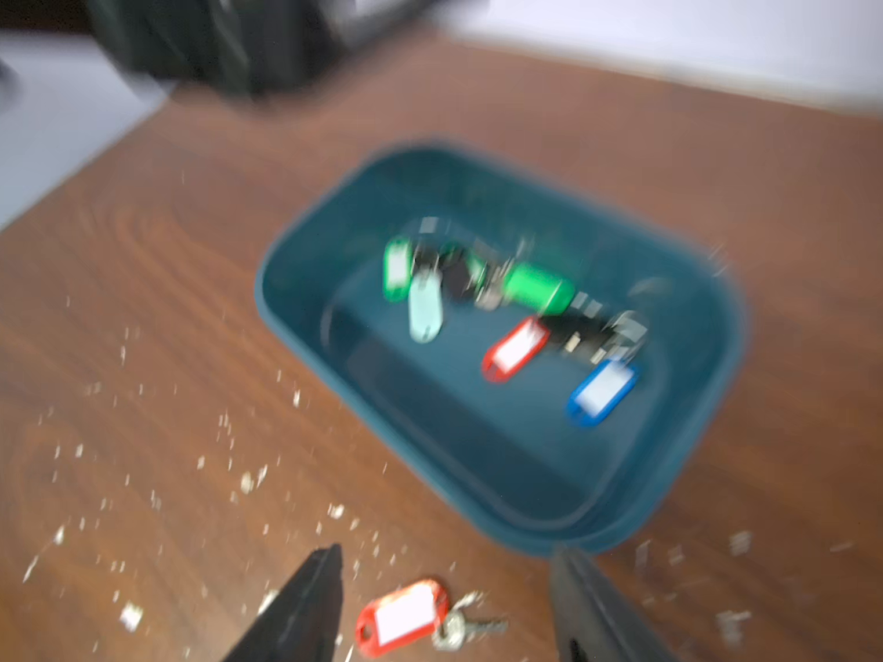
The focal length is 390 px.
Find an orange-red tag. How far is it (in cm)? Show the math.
Pixel: (401, 615)
Edges: (355, 636), (449, 598)
Apparent size = sqrt((449 - 355)^2 + (636 - 598)^2) = 101 px
Real size ≈ 5.1 cm
Distance = focal length * real size / apparent size = 390 * 5.1 / 101 = 19.7 cm
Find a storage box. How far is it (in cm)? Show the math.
Pixel: (489, 477)
Edges: (314, 207), (687, 458)
Apparent size = sqrt((687 - 314)^2 + (458 - 207)^2) = 450 px
Real size ≈ 24.8 cm
Distance = focal length * real size / apparent size = 390 * 24.8 / 450 = 21.5 cm
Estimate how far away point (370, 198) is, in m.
0.29
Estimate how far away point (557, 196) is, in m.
0.23
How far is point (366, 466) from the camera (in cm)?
24.4
